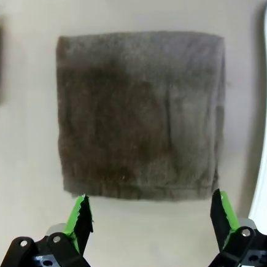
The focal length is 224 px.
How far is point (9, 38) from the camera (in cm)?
22.4
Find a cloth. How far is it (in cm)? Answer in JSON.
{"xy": [140, 112], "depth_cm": 19.9}
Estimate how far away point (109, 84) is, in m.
0.200
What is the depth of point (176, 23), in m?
0.192
